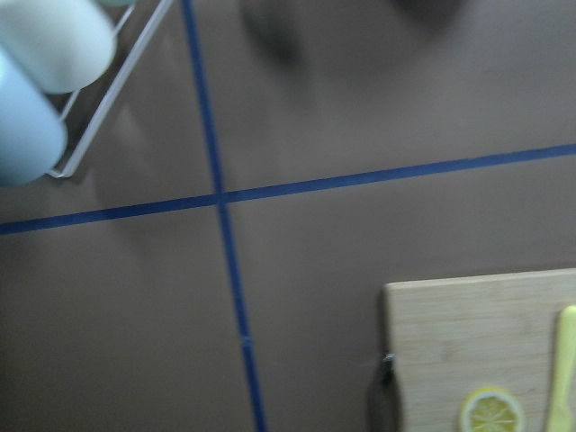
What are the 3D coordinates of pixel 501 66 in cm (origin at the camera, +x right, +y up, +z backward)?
(19.4, 13.8, -37.9)

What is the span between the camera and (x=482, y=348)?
380 mm

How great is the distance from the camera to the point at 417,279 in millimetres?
390

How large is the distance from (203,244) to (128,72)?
0.169 metres

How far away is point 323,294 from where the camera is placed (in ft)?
1.283

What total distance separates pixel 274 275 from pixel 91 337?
7.11 inches

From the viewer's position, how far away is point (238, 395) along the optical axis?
397mm

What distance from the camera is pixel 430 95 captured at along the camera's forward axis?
380mm

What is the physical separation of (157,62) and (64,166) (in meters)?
0.127

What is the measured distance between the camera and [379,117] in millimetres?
381

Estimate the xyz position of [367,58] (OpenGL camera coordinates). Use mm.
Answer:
(71, 144, -378)

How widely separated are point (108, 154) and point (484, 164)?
344mm

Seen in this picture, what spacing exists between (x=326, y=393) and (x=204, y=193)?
0.220 meters

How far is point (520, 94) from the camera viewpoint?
15.00 inches

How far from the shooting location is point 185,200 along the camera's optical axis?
1.260 feet

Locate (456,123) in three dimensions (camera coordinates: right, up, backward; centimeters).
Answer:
(15.4, 8.7, -38.2)

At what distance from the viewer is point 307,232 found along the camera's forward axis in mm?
387

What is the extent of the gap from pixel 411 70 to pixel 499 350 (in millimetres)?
267
